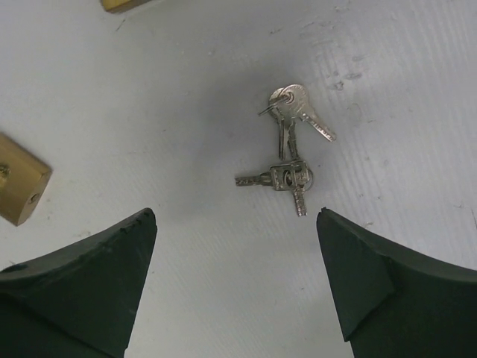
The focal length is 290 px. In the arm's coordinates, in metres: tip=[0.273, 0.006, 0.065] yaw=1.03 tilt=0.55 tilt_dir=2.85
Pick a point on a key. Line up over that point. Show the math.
Key: pixel (294, 108)
Going straight down, the gripper lands at: (248, 184)
Error right in the image ≈ 0.026 m
Error up in the image ≈ 0.050 m
Image right, in the arm's axes = (cos(yaw), sin(yaw)) = (cos(1.03), sin(1.03)) = (0.515, 0.857)
Image up, in the arm's axes = (-sin(yaw), cos(yaw)) = (-0.857, 0.515)
Move = error right × image right + error up × image up = 0.026 × (0.515, 0.857) + 0.050 × (-0.857, 0.515) = (-0.029, 0.048) m
New position = tip + move = (0.273, 0.006) + (-0.029, 0.048) = (0.244, 0.054) m
Distance to move = √((-0.029)² + 0.048²) = 0.056 m
Lined up already (within 0.02 m)? 0.056 ≥ 0.02, so no
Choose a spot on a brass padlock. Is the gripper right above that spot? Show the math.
Brass padlock: pixel (25, 175)
Going straight down, the gripper lands at: (248, 184)
Error right in the image ≈ -0.156 m
Error up in the image ≈ 0.002 m
Image right, in the arm's axes = (cos(yaw), sin(yaw)) = (cos(1.03), sin(1.03)) = (0.515, 0.857)
Image up, in the arm's axes = (-sin(yaw), cos(yaw)) = (-0.857, 0.515)
Move = error right × image right + error up × image up = -0.156 × (0.515, 0.857) + 0.002 × (-0.857, 0.515) = (-0.082, -0.133) m
New position = tip + move = (0.273, 0.006) + (-0.082, -0.133) = (0.191, -0.127) m
Distance to move = √((-0.082)² + (-0.133)²) = 0.156 m
Lined up (within 0.02 m)? 0.156 ≥ 0.02, so no
